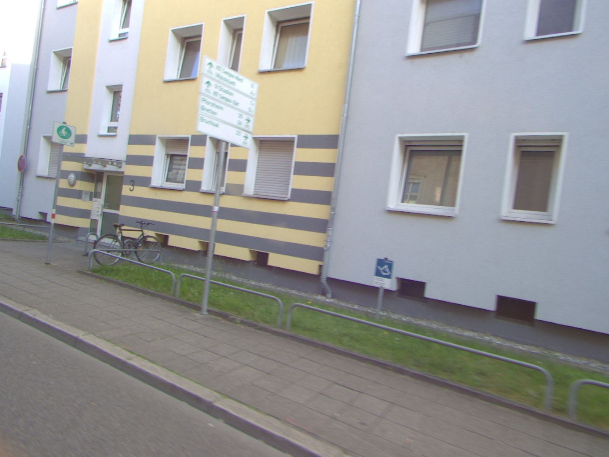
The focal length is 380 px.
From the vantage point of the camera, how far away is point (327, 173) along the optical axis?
7.67 m

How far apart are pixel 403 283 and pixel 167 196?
650cm

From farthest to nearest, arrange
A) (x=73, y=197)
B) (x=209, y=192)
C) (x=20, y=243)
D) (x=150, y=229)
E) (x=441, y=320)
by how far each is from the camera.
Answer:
1. (x=73, y=197)
2. (x=20, y=243)
3. (x=150, y=229)
4. (x=209, y=192)
5. (x=441, y=320)

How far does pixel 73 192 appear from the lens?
12.1 meters

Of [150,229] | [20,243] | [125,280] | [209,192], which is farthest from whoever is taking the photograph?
[20,243]

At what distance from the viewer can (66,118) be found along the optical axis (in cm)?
1264

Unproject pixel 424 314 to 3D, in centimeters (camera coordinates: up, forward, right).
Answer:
(-147, 655, 214)

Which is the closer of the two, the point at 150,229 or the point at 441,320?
the point at 441,320

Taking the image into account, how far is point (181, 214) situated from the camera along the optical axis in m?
9.73

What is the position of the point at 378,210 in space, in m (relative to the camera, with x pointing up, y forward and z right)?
(0.33, 7.06, 1.41)

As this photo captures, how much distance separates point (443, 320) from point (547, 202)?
2.48 metres

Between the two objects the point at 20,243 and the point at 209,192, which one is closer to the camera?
the point at 209,192

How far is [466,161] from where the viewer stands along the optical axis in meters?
6.25

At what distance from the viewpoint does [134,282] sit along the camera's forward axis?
7011mm

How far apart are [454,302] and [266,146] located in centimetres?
530

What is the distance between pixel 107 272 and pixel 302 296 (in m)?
3.85

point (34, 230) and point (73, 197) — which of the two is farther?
point (34, 230)

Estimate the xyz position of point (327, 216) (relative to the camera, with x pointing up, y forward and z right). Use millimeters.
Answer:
(224, 7669, 473)

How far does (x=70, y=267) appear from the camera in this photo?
27.2 ft

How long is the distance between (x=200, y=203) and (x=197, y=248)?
1.08 m

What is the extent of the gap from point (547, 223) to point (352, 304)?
332 centimetres

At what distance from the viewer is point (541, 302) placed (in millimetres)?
5498

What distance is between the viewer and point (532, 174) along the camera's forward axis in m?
5.99
